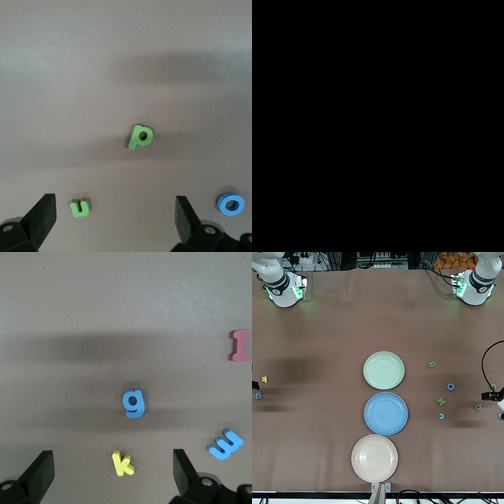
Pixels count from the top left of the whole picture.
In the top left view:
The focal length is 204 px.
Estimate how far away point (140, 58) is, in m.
0.224
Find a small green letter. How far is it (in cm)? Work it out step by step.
Position in the image: (80, 207)
Edges: (70, 209), (90, 206)
Span in pixels = √((90 − 70)² + (209 − 206)²) = 20 px
Actual span ≈ 2.7 cm
Distance from the camera = focal length × actual span ÷ span in pixels = 204 × 2.7 ÷ 20 = 27.5 cm
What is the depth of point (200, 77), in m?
0.231
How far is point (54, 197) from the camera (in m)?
0.151
